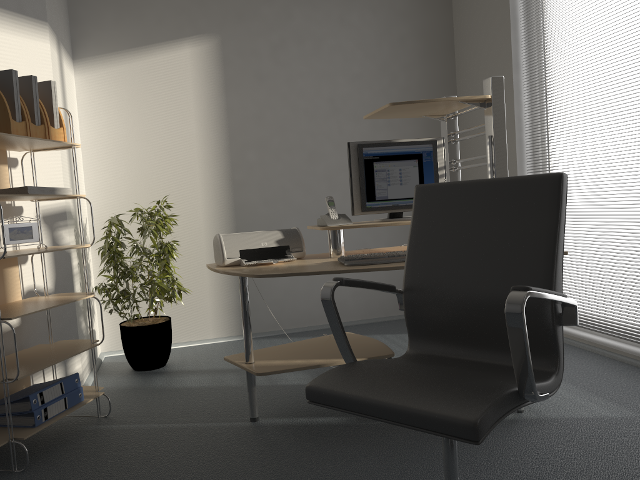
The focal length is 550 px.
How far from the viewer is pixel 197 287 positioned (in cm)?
422

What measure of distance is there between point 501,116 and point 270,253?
1324mm

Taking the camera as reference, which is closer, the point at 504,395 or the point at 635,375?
the point at 504,395

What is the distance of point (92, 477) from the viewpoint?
2169 mm

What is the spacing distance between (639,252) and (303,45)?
2.78 meters

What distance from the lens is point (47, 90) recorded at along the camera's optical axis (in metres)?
2.63

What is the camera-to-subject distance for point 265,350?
2824 millimetres

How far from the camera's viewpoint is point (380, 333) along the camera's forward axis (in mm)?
4187

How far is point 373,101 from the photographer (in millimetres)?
4509

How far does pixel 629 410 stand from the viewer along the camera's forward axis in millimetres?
2455

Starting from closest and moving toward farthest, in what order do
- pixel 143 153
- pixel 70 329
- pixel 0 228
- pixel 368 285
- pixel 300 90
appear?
pixel 368 285
pixel 0 228
pixel 70 329
pixel 143 153
pixel 300 90

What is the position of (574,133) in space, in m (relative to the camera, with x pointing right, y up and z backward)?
(1.67, 0.70, -3.64)

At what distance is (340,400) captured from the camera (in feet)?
4.53

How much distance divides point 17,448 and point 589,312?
326cm

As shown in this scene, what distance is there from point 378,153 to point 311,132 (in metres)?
1.65

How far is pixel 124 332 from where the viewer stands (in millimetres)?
3560

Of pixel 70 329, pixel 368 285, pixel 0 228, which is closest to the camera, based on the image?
pixel 368 285

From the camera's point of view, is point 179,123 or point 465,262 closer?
point 465,262

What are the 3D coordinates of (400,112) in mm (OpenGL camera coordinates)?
(427, 677, -2948)

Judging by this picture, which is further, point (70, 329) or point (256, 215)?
point (256, 215)

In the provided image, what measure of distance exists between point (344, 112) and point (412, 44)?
0.82 m

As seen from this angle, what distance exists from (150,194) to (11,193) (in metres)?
1.67

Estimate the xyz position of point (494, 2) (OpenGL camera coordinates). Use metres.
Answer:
(1.28, 1.74, -4.06)
